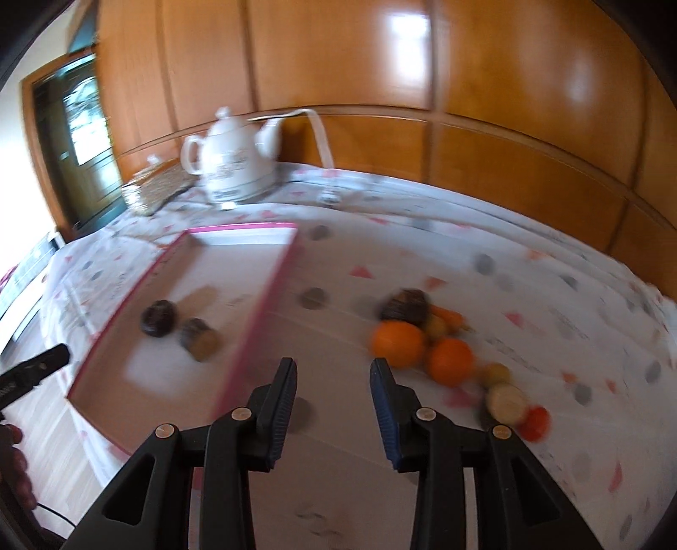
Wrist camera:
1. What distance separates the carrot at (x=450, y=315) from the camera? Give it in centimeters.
22.0
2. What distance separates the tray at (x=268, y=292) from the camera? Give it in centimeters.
23.0
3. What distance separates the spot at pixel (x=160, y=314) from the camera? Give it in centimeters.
22.3
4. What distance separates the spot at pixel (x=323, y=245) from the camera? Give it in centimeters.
32.5
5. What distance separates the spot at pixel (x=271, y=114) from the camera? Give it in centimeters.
45.6
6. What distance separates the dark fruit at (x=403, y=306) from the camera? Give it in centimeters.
21.1
